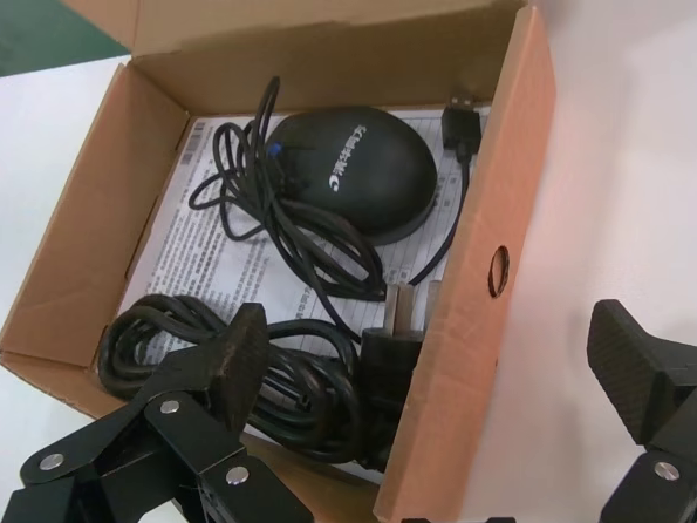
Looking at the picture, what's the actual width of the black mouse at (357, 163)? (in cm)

4.5 cm

